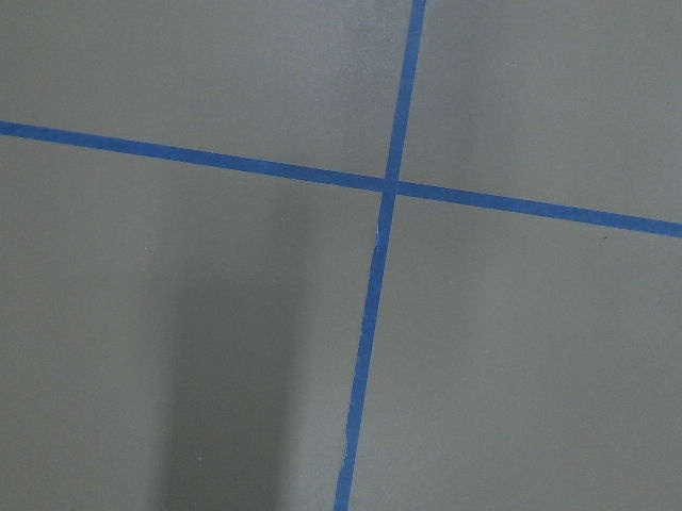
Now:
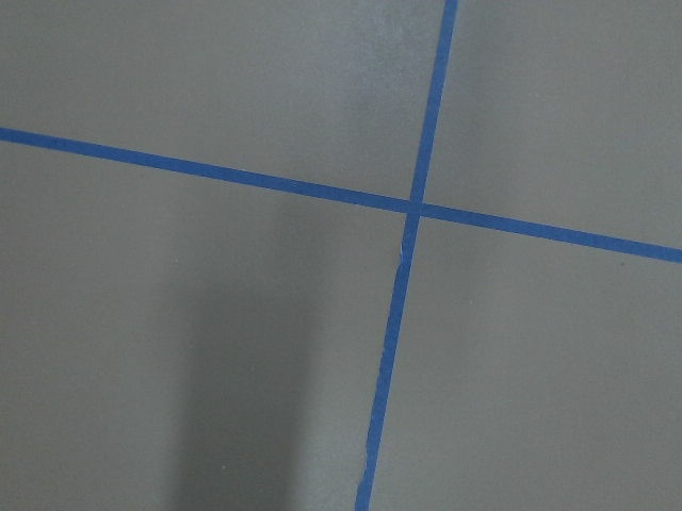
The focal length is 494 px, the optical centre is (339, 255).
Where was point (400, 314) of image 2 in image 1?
[377, 296]
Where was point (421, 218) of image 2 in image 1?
[397, 196]
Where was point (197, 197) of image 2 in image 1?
[165, 180]
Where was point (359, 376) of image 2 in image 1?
[337, 360]
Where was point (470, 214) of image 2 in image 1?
[448, 191]
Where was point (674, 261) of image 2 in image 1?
[658, 234]
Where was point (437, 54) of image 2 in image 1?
[410, 26]
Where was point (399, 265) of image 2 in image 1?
[375, 245]
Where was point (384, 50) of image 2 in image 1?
[355, 23]
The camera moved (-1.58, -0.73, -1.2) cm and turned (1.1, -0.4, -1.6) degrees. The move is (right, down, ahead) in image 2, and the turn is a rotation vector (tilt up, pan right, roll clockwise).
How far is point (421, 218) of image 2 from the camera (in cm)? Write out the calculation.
Match in image 1: (397, 196)
Lens distortion: small
With the camera's turn undone = (397, 196) rotated by (-1.1, 0.4, 1.6) degrees = (402, 207)
Shift in x = 402 - 421 = -19 px
Pixels from centre = 402 - 339 = 63 px
Depth = (focal length × move right - pixels from centre × move ahead) / shift = (494 × (-1.58) - 63 × (-1.2)) / (-19) = (-780.52 - (-75.6)) / (-19) = -704.92 / (-19) = 37.1 cm
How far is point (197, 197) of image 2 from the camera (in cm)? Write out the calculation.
Match in image 1: (165, 180)
Lens distortion: small
With the camera's turn undone = (165, 180) rotated by (-1.1, 0.4, 1.6) degrees = (171, 185)
Shift in x = 171 - 197 = -26 px
Pixels from centre = 171 - 339 = -168 px
Depth = (focal length × move right - pixels from centre × move ahead) / shift = (494 × (-1.58) - (-168) × (-1.2)) / (-26) = (-780.52 - 201.6) / (-26) = -982.12 / (-26) = 37.8 cm
